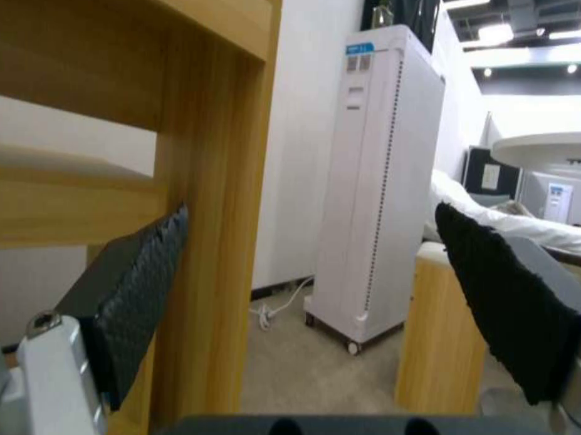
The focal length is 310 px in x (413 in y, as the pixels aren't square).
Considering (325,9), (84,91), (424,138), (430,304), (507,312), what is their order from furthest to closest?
(325,9) > (424,138) > (430,304) > (84,91) > (507,312)

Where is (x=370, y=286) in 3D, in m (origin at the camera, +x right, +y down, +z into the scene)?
(0.300, 0.197, 1.148)

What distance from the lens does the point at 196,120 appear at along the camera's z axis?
0.638 m

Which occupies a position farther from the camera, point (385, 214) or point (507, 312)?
point (385, 214)

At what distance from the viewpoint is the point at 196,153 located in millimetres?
639

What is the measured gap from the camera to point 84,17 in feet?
1.953

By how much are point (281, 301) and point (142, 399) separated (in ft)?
3.311

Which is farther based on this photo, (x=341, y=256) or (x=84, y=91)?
(x=341, y=256)

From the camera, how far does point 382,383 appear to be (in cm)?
106.3

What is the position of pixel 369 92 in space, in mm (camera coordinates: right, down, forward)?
(286, -338, 1101)

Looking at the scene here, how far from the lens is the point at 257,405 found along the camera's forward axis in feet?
2.909

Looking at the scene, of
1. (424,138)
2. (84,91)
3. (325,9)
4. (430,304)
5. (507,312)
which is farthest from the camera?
(325,9)

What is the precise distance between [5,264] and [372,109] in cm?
115.6

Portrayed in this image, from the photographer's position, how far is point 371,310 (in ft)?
3.929

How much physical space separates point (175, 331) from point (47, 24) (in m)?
0.521

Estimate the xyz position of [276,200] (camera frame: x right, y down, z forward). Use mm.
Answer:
(-68, -64, 1554)

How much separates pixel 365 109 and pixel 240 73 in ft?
2.223

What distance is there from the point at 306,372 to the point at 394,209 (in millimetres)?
554

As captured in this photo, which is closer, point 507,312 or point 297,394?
point 507,312

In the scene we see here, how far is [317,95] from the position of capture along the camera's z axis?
1664 mm

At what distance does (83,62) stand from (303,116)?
43.91 inches

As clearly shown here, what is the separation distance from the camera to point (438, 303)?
35.15 inches

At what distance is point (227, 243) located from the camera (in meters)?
0.579
